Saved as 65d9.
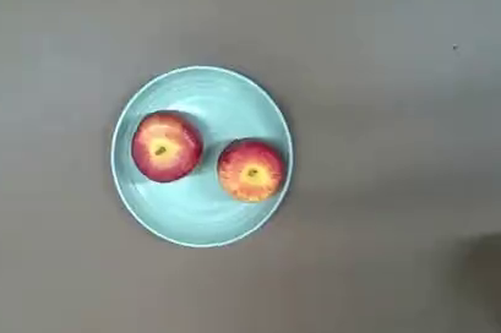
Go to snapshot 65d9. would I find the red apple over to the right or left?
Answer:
left
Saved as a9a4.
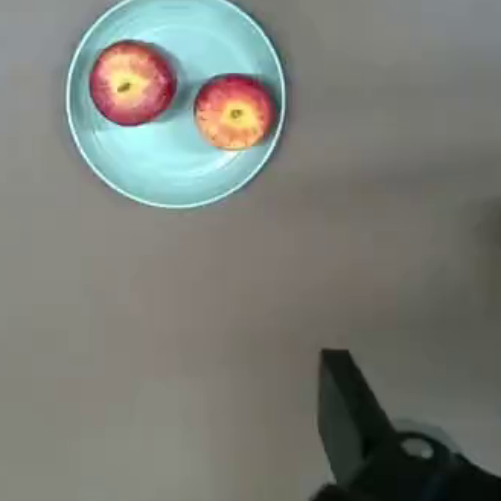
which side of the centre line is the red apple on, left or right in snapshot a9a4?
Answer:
left
